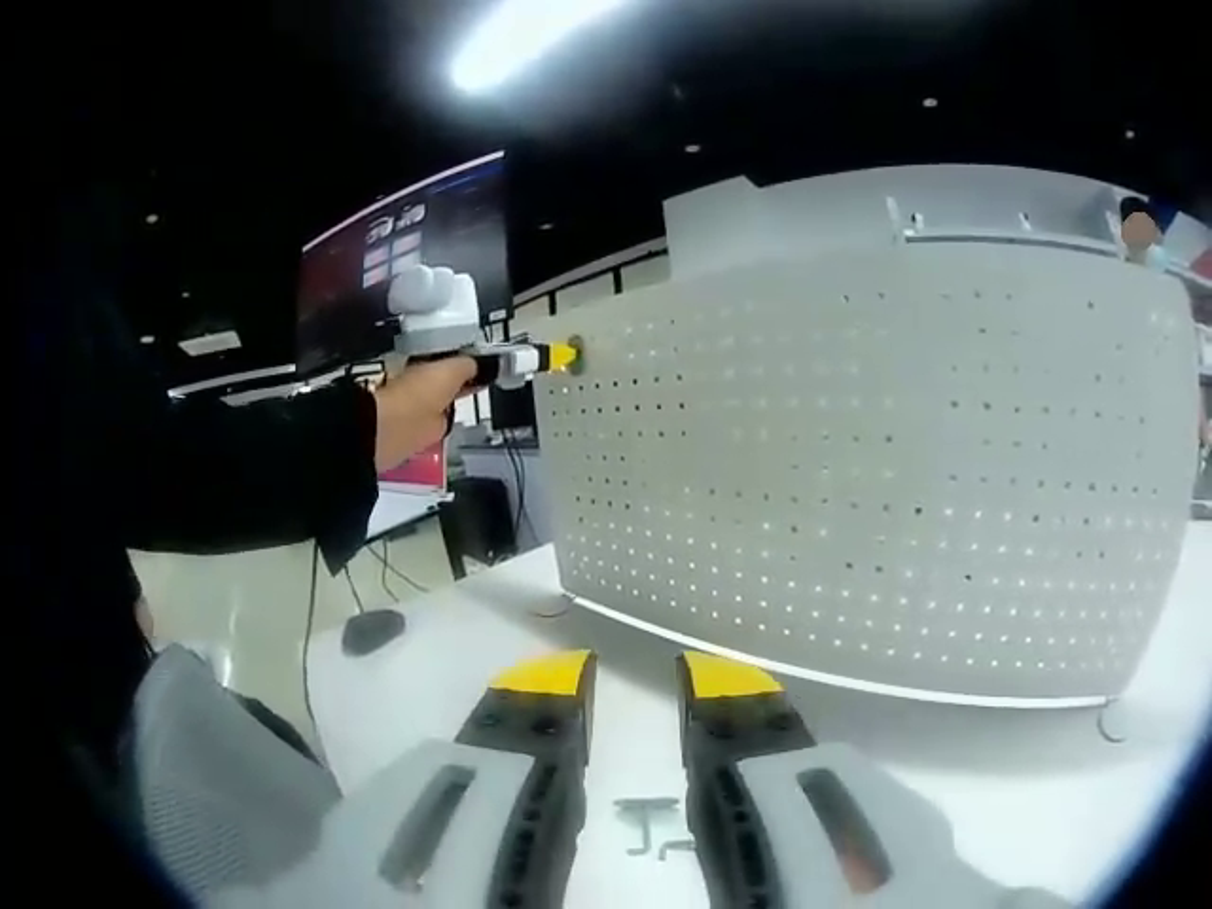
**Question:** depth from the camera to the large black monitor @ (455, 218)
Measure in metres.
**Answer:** approx. 0.586 m

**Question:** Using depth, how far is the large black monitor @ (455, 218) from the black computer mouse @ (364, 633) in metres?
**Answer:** approx. 0.698 m

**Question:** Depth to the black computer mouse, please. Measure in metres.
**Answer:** approx. 0.409 m

